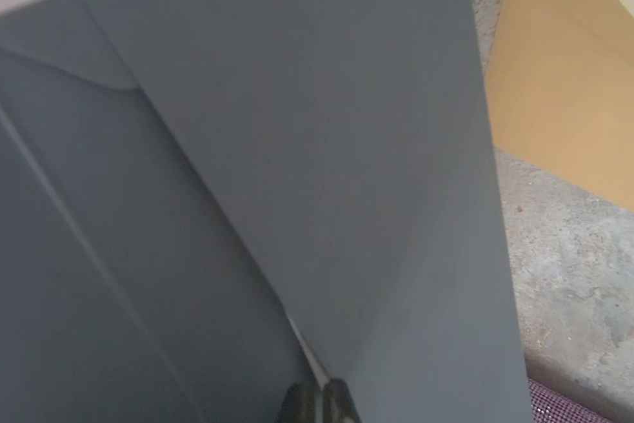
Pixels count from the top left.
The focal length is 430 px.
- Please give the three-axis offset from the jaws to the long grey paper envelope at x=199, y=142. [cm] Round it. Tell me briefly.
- Head 2 cm left, 5 cm up and 1 cm forward.
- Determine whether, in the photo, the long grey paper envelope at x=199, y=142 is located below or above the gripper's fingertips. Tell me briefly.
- The long grey paper envelope at x=199, y=142 appears above the gripper's fingertips in the photo.
